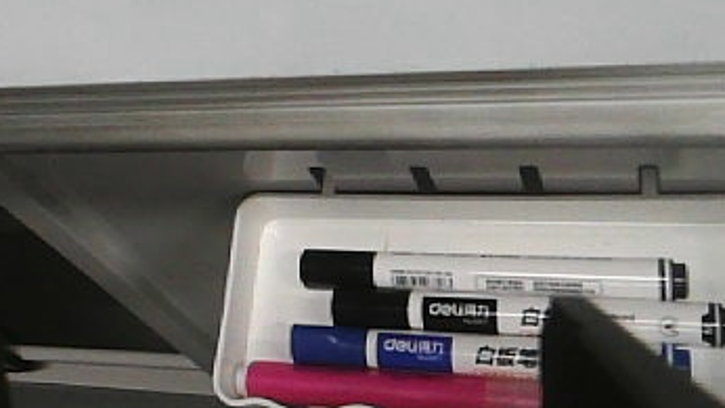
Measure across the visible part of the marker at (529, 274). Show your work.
Physical size ≈ 14.4 cm
Endpoints: (300, 269), (685, 279)
Size in pixels = sqrt((685 - 300)^2 + (279 - 269)^2) = 385 px
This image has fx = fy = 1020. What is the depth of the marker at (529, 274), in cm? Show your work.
Distance = focal length * physical size / size in pixels = 1020 * 14.4 / 385 = 38.2 cm
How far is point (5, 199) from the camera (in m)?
0.445
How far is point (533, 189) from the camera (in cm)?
38.9
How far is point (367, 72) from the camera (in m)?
0.260
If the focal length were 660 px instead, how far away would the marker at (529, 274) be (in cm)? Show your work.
Distance = focal length * physical size / size in pixels = 660 * 14.4 / 385 = 24.7 cm
